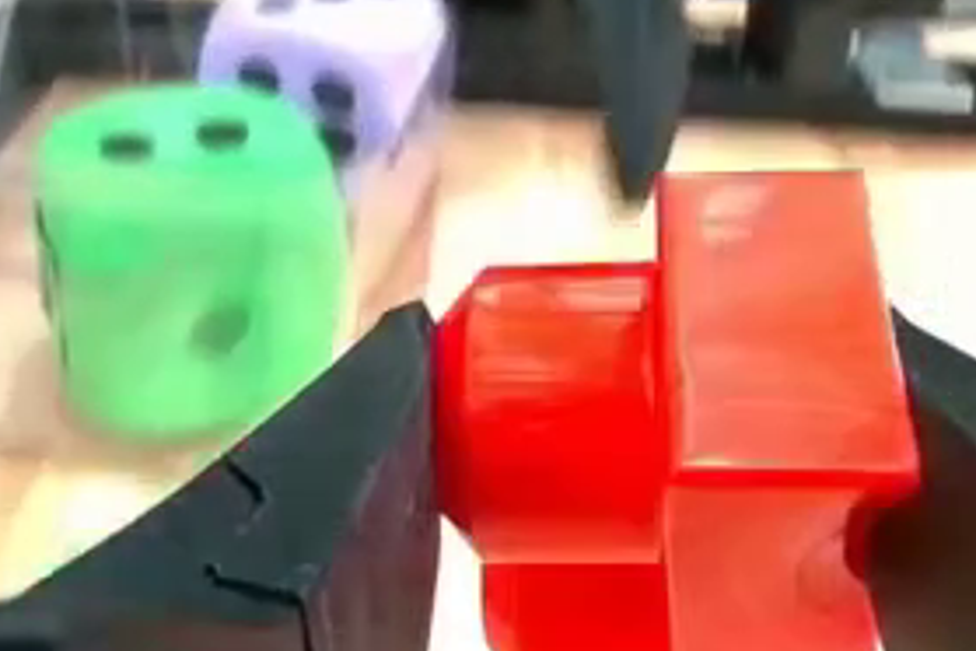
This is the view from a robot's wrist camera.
The green die at (187, 183) is roughly 8cm across.
Of the pair the green die at (187, 183) and the purple die at (327, 33), the one farther out is the purple die.
